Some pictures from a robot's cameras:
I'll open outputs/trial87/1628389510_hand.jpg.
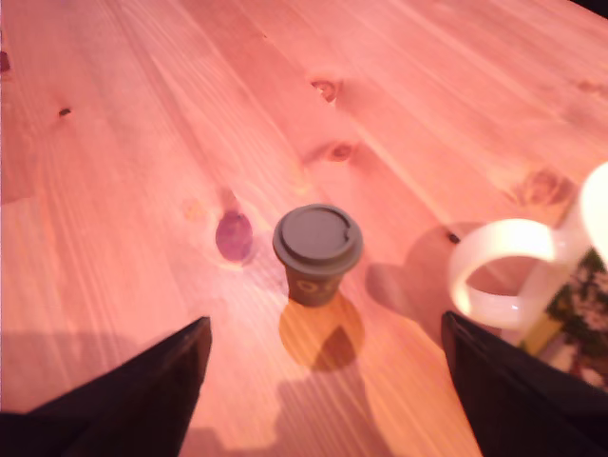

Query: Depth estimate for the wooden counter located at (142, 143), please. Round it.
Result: 26 cm
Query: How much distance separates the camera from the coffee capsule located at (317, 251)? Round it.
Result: 16 cm
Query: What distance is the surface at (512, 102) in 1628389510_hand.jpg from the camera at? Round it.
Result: 31 cm
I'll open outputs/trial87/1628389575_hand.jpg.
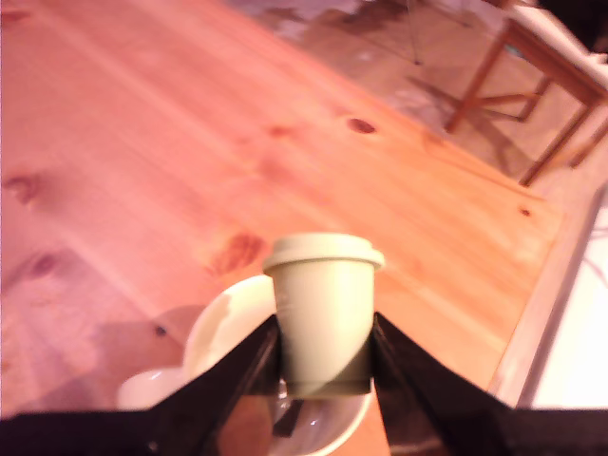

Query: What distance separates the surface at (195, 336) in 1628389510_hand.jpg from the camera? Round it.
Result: 11 cm
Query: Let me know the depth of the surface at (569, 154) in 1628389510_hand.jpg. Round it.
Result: 28 cm
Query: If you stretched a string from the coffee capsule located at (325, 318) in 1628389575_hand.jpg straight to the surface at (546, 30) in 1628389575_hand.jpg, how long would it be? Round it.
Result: 132 cm
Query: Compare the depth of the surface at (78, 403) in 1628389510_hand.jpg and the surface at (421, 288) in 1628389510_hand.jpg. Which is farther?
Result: the surface at (421, 288) in 1628389510_hand.jpg
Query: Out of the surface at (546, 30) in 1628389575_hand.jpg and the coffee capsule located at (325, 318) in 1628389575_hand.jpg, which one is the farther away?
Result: the surface at (546, 30) in 1628389575_hand.jpg
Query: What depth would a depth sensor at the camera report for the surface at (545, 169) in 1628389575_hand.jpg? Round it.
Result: 152 cm
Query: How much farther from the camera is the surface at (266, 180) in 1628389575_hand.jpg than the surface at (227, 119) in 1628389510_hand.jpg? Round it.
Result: 7 cm
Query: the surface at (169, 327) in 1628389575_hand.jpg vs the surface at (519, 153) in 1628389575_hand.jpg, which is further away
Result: the surface at (519, 153) in 1628389575_hand.jpg
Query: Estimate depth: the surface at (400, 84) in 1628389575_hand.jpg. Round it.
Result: 180 cm
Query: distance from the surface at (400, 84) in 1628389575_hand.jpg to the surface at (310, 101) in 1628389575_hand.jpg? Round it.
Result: 151 cm
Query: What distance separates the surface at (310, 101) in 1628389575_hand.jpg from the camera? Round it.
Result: 43 cm
